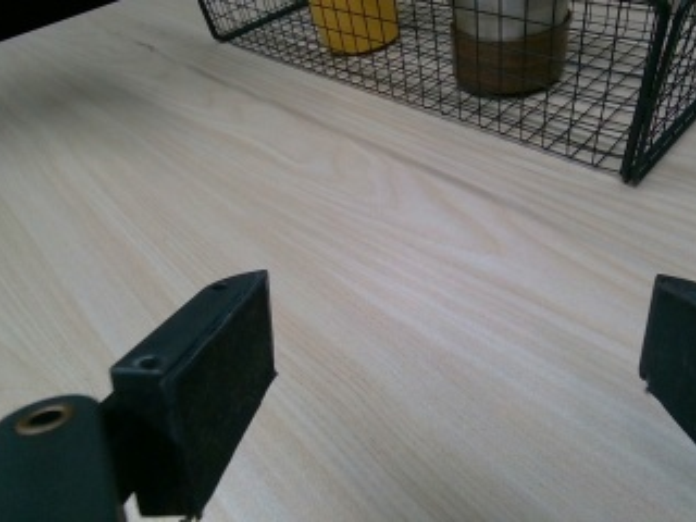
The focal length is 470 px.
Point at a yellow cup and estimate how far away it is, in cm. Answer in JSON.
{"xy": [355, 22], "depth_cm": 32.8}
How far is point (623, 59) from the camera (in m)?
0.291
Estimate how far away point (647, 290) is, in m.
0.171
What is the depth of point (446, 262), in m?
0.194
